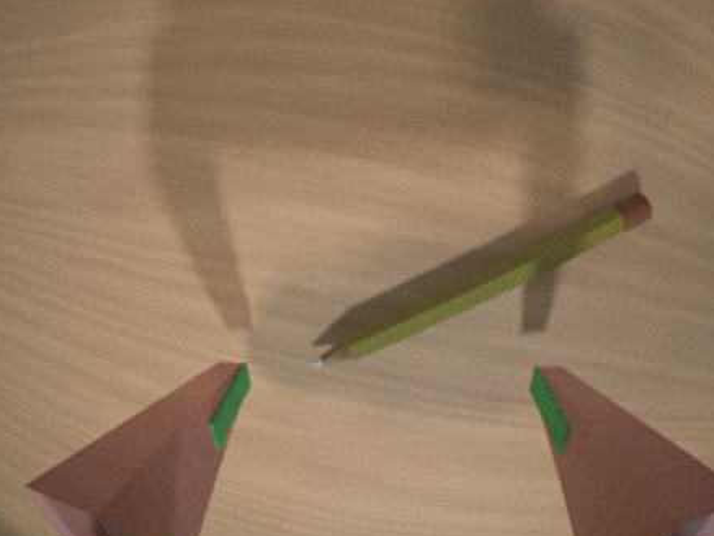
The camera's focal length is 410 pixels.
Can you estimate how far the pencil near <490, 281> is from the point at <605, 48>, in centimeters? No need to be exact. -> ~8 centimeters
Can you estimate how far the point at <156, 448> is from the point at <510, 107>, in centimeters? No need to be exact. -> ~12 centimeters
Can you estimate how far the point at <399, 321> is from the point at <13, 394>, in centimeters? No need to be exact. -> ~20 centimeters
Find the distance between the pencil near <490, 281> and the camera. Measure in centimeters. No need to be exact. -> ~11 centimeters
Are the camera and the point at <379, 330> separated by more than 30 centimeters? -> no
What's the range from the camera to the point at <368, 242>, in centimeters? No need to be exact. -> ~12 centimeters
